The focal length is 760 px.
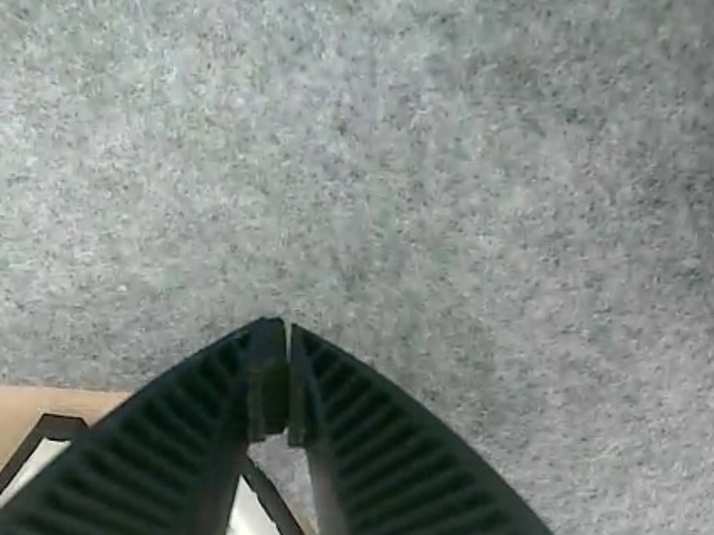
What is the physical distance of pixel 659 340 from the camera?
0.719ft

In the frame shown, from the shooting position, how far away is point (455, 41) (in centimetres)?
17.5

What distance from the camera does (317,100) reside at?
0.188 m

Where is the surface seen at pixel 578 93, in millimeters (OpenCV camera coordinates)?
(52, -41, 179)

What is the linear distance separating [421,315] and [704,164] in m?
0.083

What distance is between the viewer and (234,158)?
199 millimetres

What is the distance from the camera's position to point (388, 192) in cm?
20.0

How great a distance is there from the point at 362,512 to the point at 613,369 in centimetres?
15.2

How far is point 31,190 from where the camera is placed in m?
0.207

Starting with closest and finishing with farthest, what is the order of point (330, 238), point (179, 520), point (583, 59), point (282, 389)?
point (179, 520) < point (282, 389) < point (583, 59) < point (330, 238)

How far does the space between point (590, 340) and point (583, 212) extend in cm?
4.2

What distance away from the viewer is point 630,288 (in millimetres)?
210

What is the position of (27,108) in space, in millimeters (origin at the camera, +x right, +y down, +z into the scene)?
(-86, -42, 195)

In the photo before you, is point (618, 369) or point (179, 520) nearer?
point (179, 520)

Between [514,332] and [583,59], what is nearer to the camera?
[583,59]

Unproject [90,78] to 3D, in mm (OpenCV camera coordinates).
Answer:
(-68, -48, 190)

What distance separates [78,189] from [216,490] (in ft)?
0.424

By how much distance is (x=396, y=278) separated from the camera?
0.213m

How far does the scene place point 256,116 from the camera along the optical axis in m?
0.192

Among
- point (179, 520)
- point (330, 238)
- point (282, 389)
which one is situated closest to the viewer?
point (179, 520)

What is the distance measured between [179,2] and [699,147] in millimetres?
131

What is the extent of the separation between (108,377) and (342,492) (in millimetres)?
163

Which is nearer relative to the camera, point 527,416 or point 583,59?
point 583,59
